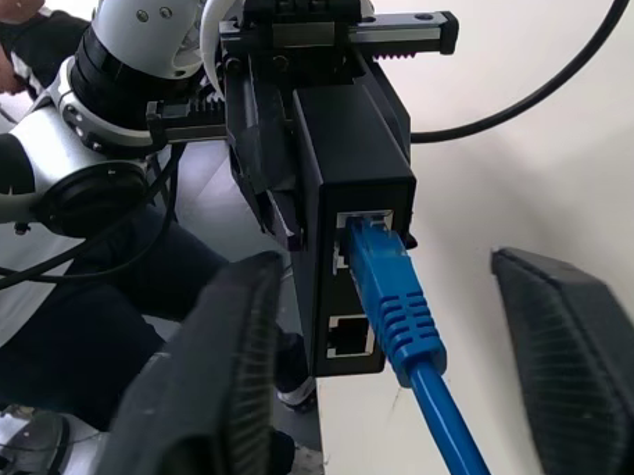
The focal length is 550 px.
Q1. Which object lies further away from the lens, the spot at (419, 328) or the spot at (597, 328)?
A1. the spot at (419, 328)

Q2. How much distance separates the camera from the spot at (629, 224), in inches?
A2. approx. 10.0 inches

Q3. The spot at (580, 340): more than 5 inches from the lens or not? Yes or no?
A3. no

Q4. Work out how far the spot at (554, 157) is from the camera's viewpoint. I need it in inches.
A4. approx. 11.9 inches

Q5. Distance between the spot at (580, 340) and the spot at (629, 224) please
I need it in inches.
A5. approx. 8.6 inches

Q6. Which has more distance from the camera: the spot at (117, 159) or the spot at (444, 422)?
A6. the spot at (117, 159)

Q7. Length of the straight line joining the spot at (419, 328) and the spot at (554, 157), in inches?
A7. approx. 9.5 inches

